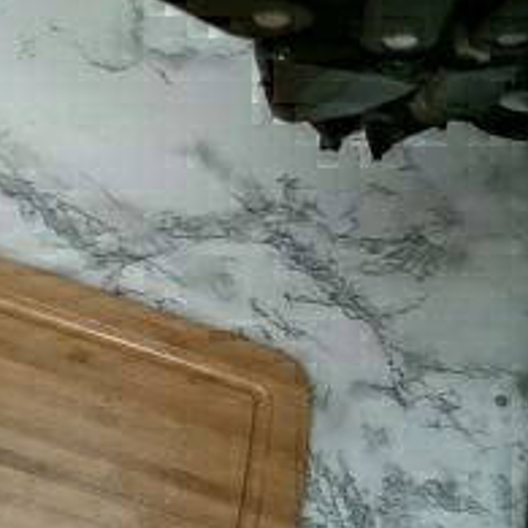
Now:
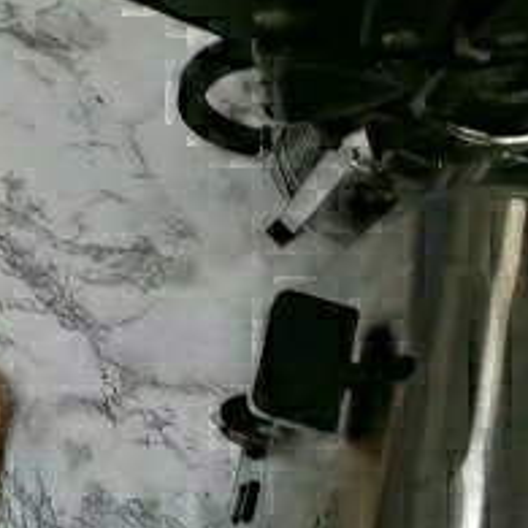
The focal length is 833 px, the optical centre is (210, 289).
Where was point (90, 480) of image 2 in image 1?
[389, 462]
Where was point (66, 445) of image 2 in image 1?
[362, 428]
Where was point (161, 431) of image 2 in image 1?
[450, 415]
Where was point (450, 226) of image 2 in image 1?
out of view
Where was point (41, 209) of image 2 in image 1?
[316, 206]
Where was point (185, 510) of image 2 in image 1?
[481, 491]
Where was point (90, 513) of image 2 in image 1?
[392, 493]
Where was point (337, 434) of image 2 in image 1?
out of view
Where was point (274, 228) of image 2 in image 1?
out of view
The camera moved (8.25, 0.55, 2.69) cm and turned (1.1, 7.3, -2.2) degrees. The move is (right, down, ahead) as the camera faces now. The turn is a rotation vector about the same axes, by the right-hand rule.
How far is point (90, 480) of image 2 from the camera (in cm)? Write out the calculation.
Match in image 1: (389, 462)
Lens distortion: small
Corrected for the turn = (389, 462) rotated by (-1.1, -7.3, 2.2) degrees = (274, 480)
Disparity in x = 274 − 90 = 184 px
Pixels from centre = 274 − 210 = 64 px
Depth = (focal length × move right − pixels from centre × move ahead) / disparity = (833 × 8.25 − 64 × 2.69) / 184 = (6872.25 − 172.16) / 184 = 6700.09 / 184 = 36.4 cm
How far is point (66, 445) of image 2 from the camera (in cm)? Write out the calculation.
Match in image 1: (362, 428)
Lens distortion: small
Corrected for the turn = (362, 428) rotated by (-1.1, -7.3, 2.2) degrees = (249, 446)
Disparity in x = 249 − 66 = 183 px
Pixels from centre = 249 − 210 = 39 px
Depth = (focal length × move right − pixels from centre × move ahead) / disparity = (833 × 8.25 − 39 × 2.69) / 183 = (6872.25 − 104.91) / 183 = 6767.34 / 183 = 37.0 cm
